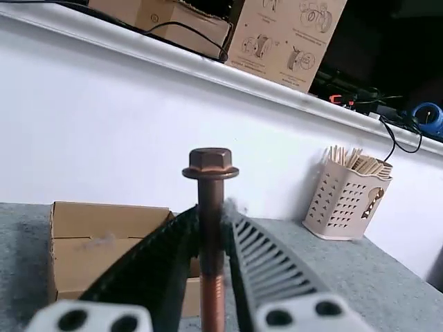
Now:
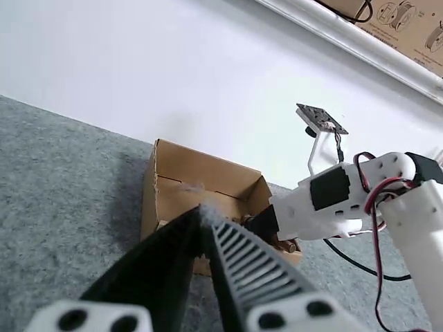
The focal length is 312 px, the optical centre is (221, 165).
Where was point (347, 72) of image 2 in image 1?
[227, 102]
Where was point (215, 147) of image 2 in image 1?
[122, 194]
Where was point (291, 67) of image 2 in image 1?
[176, 106]
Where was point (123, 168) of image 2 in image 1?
[22, 239]
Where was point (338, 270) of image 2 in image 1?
hidden
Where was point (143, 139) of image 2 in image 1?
[44, 202]
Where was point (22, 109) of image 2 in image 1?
out of view
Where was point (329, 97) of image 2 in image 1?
[218, 126]
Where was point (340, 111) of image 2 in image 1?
[231, 136]
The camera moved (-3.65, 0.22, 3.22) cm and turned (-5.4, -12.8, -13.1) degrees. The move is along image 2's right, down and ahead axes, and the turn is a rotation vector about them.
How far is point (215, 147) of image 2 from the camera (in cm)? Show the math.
Same point in image 1: (122, 194)
Lens distortion: small
With the camera's turn undone = (122, 194) rotated by (5.4, 12.8, 13.1) degrees = (194, 150)
Parallax in x = 194 - 215 = -21 px
Pixels from centre = 194 - 221 = -27 px
Depth = (focal length * move right - pixels from centre * move ahead) / parallax = (312 * (-3.65) - (-27) * 3.22) / (-21) = (-1138.8 - (-86.94)) / (-21) = -1051.86 / (-21) = 50.1 cm
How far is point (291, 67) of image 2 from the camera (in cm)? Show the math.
Same point in image 1: (176, 106)
Lens distortion: small
With the camera's turn undone = (176, 106) rotated by (5.4, 12.8, 13.1) degrees = (264, 74)
Parallax in x = 264 - 291 = -27 px
Pixels from centre = 264 - 221 = 43 px
Depth = (focal length * move right - pixels from centre * move ahead) / parallax = (312 * (-3.65) - 43 * 3.22) / (-27) = (-1138.8 - 138.46) / (-27) = -1277.26 / (-27) = 47.3 cm
